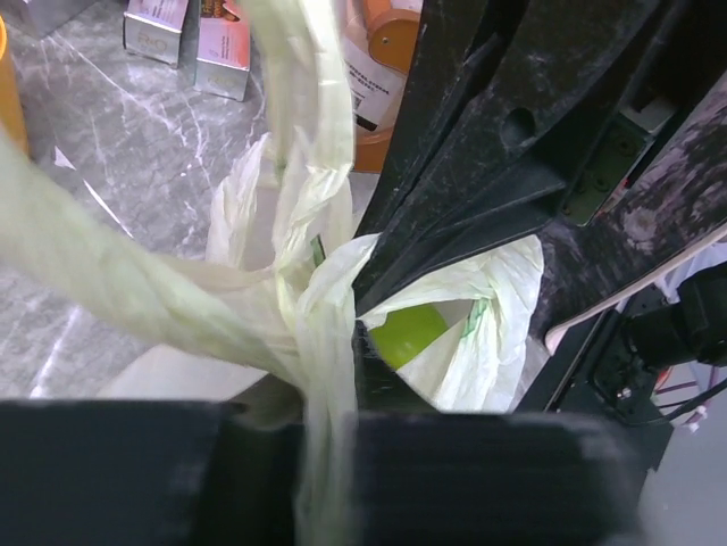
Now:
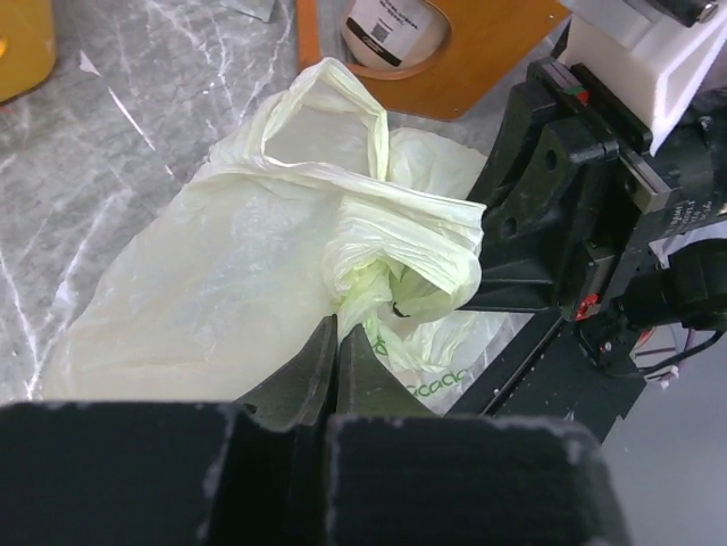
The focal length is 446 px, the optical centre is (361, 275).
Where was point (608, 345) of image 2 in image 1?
[626, 390]
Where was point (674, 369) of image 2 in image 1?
[701, 409]
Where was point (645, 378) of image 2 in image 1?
[671, 422]
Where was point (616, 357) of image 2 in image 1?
[636, 403]
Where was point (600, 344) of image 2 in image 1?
[617, 390]
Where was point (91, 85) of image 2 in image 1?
[66, 179]
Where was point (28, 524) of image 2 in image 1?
on the gripper
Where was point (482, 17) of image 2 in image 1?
hidden
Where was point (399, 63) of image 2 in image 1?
[375, 127]
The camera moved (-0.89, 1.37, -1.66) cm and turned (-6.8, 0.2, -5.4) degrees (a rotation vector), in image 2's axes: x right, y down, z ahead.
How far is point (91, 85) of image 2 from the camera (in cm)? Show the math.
Match in image 1: (66, 179)
Lens distortion: small
Corrected for the turn = (66, 179) rotated by (6.8, -0.2, 5.4) degrees = (66, 93)
Disparity in x = 66 − 91 = -25 px
Pixels from centre = 66 − 361 = -295 px
Depth = (focal length × move right − pixels from centre × move ahead) ÷ disparity = (446 × (-0.89) − (-295) × (-1.66)) ÷ (-25) = (-396.94 − 489.7) ÷ (-25) = -886.64 ÷ (-25) = 35.5 cm
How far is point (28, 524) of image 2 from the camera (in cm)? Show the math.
Match in image 1: it moves with the camera, so can't triangulate
Depth by eye ≈ 2.9 cm
